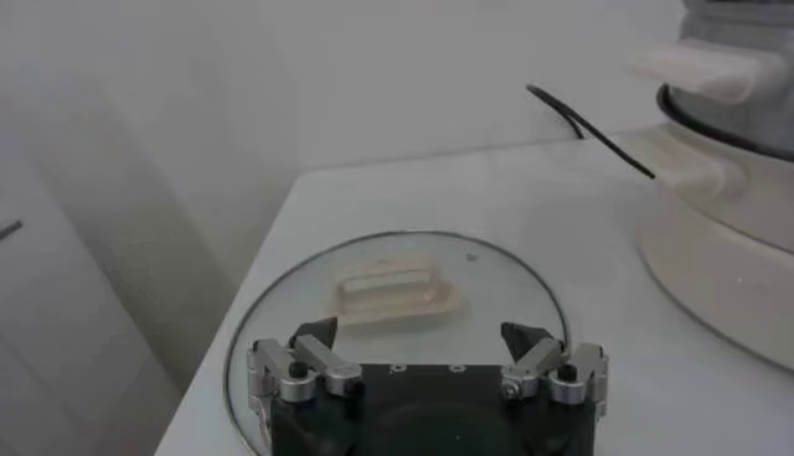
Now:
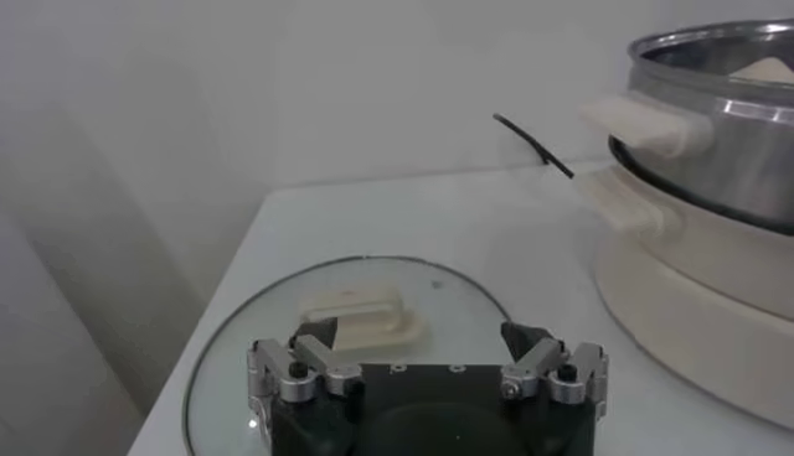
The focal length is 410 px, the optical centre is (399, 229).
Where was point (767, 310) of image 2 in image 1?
out of view
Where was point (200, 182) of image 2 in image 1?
[231, 166]
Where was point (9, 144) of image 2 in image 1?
[52, 133]
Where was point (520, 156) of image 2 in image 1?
[555, 131]
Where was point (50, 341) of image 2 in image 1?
[95, 321]
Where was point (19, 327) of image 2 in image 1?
[67, 307]
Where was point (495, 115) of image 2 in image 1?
[528, 86]
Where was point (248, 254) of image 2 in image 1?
[281, 233]
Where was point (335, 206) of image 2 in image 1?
[365, 185]
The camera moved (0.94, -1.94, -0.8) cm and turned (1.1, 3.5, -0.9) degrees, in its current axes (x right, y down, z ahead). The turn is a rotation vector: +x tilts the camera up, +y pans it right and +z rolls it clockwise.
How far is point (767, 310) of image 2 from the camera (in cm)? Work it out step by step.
In image 1: out of view, so can't triangulate
Depth by eye ≈ 25.1 cm
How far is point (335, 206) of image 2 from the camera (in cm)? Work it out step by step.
In image 1: (365, 185)
Lens distortion: small
With the camera's turn undone = (365, 185) rotated by (-1.1, -3.5, 0.9) degrees = (340, 192)
Shift in y = 192 - 206 = -14 px
Pixels from centre = 192 - 229 = -37 px
Depth = (focal length × move down - pixels from centre × move ahead) / shift = (410 × (-1.94) - (-37) × (-0.8)) / (-14) = (-795.4 - 29.6) / (-14) = -825 / (-14) = 58.9 cm
